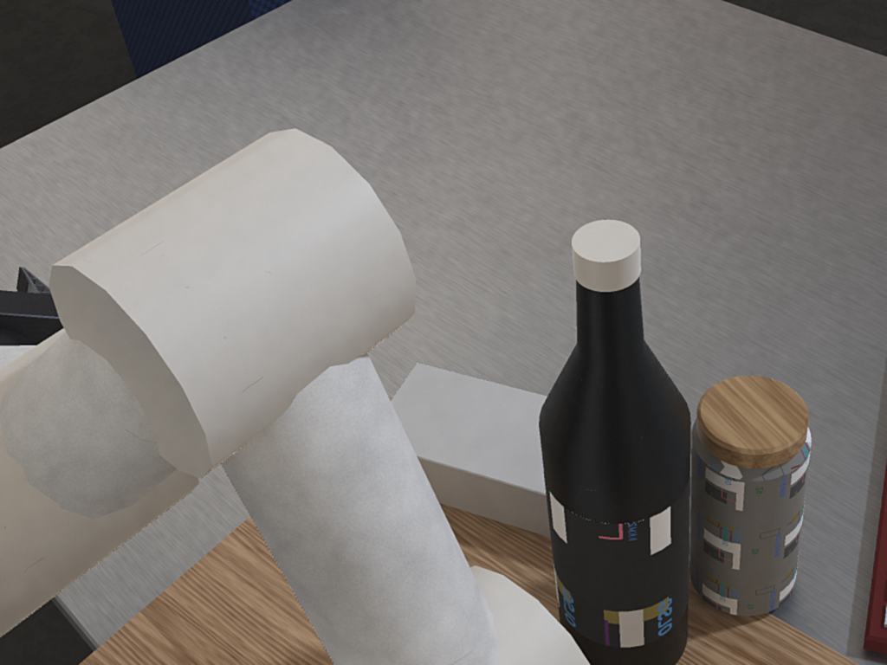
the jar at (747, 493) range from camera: 65.5 cm
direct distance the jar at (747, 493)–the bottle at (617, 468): 10.7 cm
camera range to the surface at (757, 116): 112.3 cm
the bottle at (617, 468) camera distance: 58.7 cm
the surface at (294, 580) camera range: 51.9 cm
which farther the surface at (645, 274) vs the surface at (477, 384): the surface at (645, 274)
